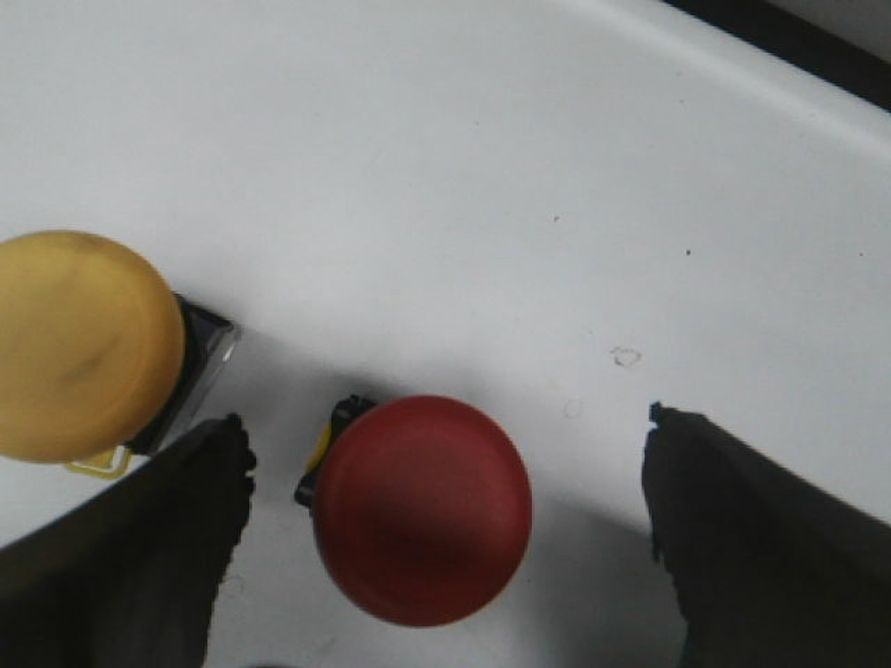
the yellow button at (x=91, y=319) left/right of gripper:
left
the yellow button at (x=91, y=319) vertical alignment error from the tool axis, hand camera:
1 inch up
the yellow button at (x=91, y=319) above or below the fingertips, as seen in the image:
above
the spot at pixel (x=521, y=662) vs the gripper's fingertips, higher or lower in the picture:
lower
